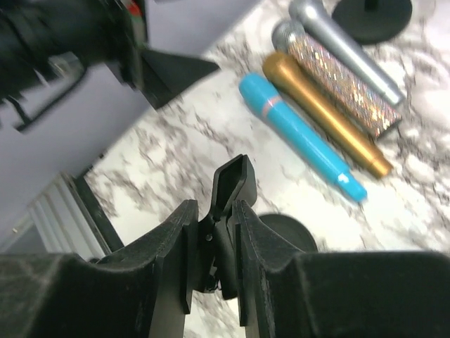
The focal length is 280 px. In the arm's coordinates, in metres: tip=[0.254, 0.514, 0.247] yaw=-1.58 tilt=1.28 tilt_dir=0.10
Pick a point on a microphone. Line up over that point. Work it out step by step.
Microphone: pixel (370, 112)
Where the gripper would land: (218, 209)
Error right in the picture ≈ 0.128 m
Error up in the picture ≈ 0.153 m
Picture right, in the arm's axes = (cos(yaw), sin(yaw)) = (cos(-1.58), sin(-1.58)) = (-0.009, -1.000)
Picture up, in the arm's axes = (-sin(yaw), cos(yaw)) = (1.000, -0.009)
Move = error right * picture right + error up * picture up = 0.128 * (-0.009, -1.000) + 0.153 * (1.000, -0.009) = (0.152, -0.129) m
Goal = tip + move = (0.254, 0.514) + (0.152, -0.129) = (0.406, 0.385) m
Distance to move = sqrt(0.152^2 + (-0.129)^2) = 0.199 m
Lined up before moving (within 0.02 m)? 0.199 >= 0.02, so no
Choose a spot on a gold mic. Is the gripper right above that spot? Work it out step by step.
Gold mic: pixel (282, 70)
Where the gripper would land: (218, 209)
Error right in the picture ≈ 0.029 m
Error up in the picture ≈ 0.237 m
Picture right, in the arm's axes = (cos(yaw), sin(yaw)) = (cos(-1.58), sin(-1.58)) = (-0.009, -1.000)
Picture up, in the arm's axes = (-sin(yaw), cos(yaw)) = (1.000, -0.009)
Move = error right * picture right + error up * picture up = 0.029 * (-0.009, -1.000) + 0.237 * (1.000, -0.009) = (0.237, -0.031) m
Goal = tip + move = (0.254, 0.514) + (0.237, -0.031) = (0.491, 0.483) m
Distance to move = sqrt(0.237^2 + (-0.031)^2) = 0.239 m
Lined up (within 0.02 m)? 0.239 >= 0.02, so no
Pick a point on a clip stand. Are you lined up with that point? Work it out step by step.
Clip stand: pixel (373, 21)
Where the gripper would land: (218, 209)
Error right in the picture ≈ 0.162 m
Error up in the picture ≈ 0.309 m
Picture right, in the arm's axes = (cos(yaw), sin(yaw)) = (cos(-1.58), sin(-1.58)) = (-0.009, -1.000)
Picture up, in the arm's axes = (-sin(yaw), cos(yaw)) = (1.000, -0.009)
Move = error right * picture right + error up * picture up = 0.162 * (-0.009, -1.000) + 0.309 * (1.000, -0.009) = (0.308, -0.165) m
Goal = tip + move = (0.254, 0.514) + (0.308, -0.165) = (0.562, 0.349) m
Distance to move = sqrt(0.308^2 + (-0.165)^2) = 0.349 m
Lined up (within 0.02 m)? 0.349 >= 0.02, so no
